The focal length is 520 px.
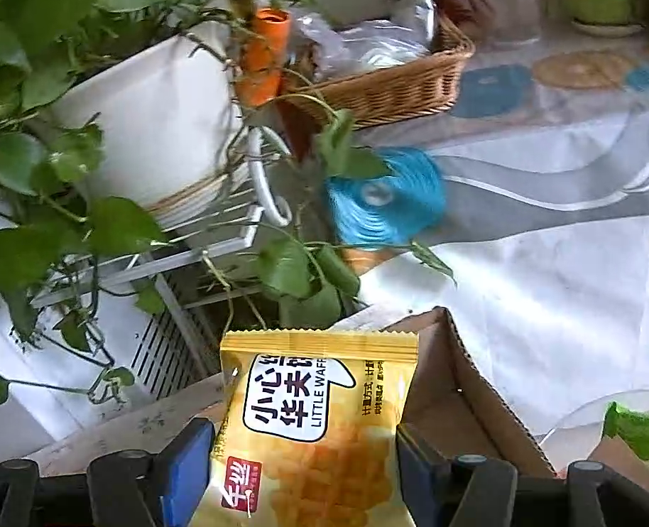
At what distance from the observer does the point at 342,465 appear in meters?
0.127

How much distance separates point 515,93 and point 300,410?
0.451 meters

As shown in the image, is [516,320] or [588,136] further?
[516,320]

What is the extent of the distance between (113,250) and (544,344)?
0.439 m

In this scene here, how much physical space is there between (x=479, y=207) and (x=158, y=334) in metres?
0.504

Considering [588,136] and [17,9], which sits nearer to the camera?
[17,9]

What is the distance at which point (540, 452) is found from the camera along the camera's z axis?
0.251 metres

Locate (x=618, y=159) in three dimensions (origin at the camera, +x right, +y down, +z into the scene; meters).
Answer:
(0.260, -0.096, 0.410)

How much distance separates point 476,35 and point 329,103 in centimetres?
28.3

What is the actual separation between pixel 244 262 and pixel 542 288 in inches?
11.70

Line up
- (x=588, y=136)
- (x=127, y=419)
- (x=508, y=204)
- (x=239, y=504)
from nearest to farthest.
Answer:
(x=239, y=504) < (x=588, y=136) < (x=508, y=204) < (x=127, y=419)

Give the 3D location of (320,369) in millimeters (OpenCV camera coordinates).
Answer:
(-1, 30, 146)

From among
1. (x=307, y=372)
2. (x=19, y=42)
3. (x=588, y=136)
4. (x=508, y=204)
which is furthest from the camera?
(x=508, y=204)

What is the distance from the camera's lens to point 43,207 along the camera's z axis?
36.1 centimetres

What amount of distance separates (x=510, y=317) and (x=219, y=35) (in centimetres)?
38.9

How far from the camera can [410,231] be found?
0.480 meters

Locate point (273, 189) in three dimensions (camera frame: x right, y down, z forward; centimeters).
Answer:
(-4.2, -6.3, 44.2)

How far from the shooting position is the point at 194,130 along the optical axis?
1.351ft

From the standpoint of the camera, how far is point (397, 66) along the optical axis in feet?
1.484

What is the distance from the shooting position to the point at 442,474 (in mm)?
97

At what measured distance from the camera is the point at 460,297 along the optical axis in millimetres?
513

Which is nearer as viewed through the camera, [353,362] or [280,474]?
[280,474]

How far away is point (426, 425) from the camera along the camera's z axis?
36.2cm
